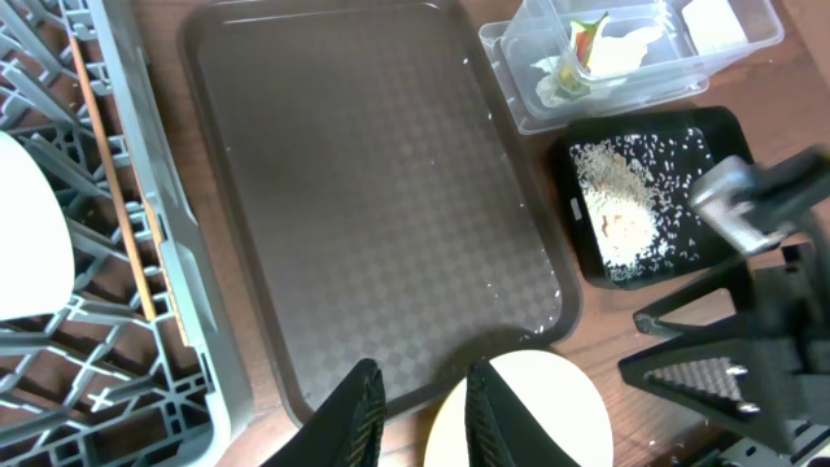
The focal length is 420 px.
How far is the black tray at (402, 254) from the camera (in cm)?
42.3
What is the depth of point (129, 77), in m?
0.279
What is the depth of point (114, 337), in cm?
30.7
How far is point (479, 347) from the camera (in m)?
0.396
